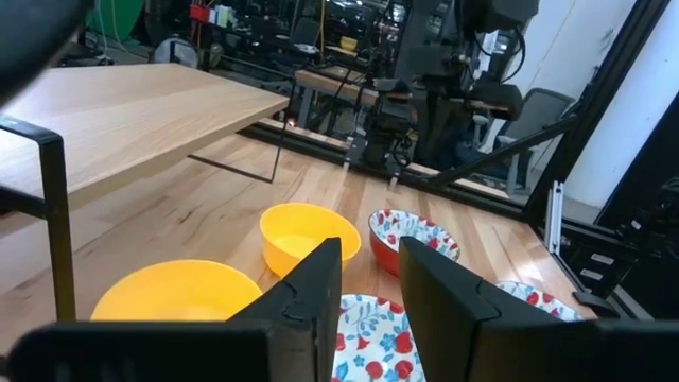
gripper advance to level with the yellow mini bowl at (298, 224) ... 31.0 cm
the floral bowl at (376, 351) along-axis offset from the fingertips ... 13.8 cm
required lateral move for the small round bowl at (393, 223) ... right
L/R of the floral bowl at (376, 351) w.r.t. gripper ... right
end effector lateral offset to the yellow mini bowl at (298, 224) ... 6.7 cm left
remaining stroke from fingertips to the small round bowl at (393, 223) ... 34.2 cm
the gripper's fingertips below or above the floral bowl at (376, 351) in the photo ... above
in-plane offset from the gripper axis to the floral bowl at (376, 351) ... 2.0 cm right / 17.6 cm down
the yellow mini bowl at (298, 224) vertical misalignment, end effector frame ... 13.4 cm down
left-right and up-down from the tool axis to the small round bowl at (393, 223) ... 6.0 cm right / 14.7 cm down
